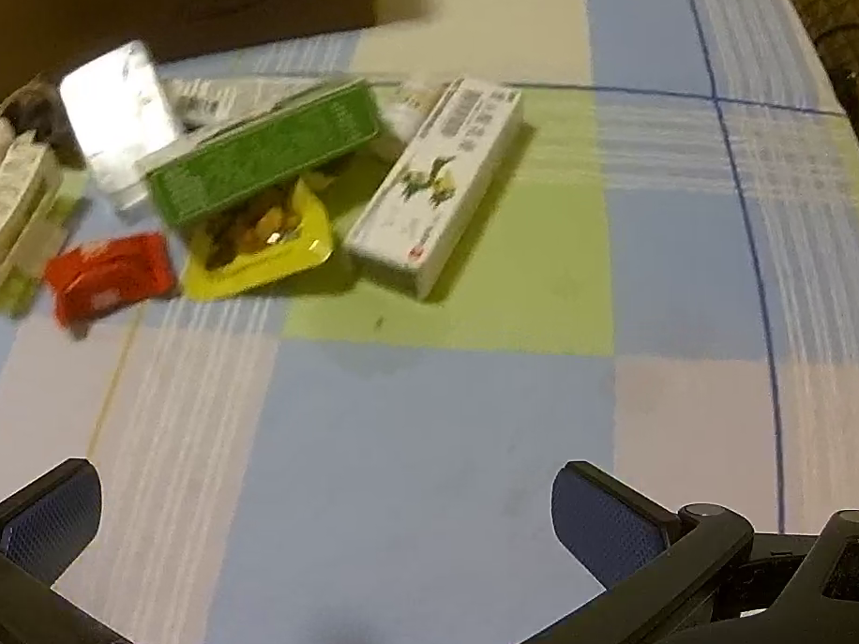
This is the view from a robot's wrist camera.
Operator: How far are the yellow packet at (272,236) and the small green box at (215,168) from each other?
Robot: around 0.041 m
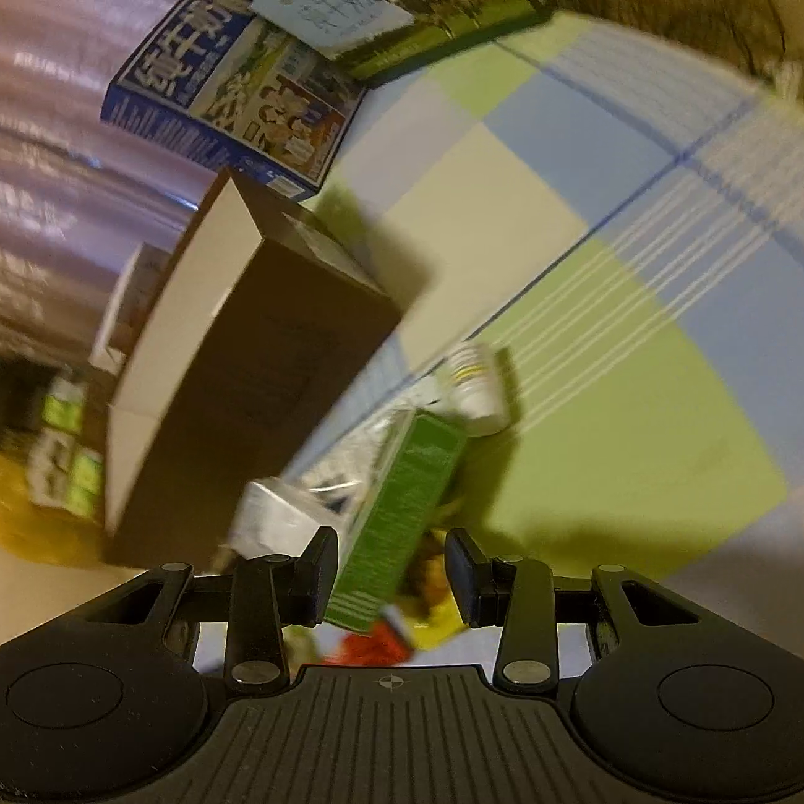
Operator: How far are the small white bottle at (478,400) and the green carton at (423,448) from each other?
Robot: around 0.041 m
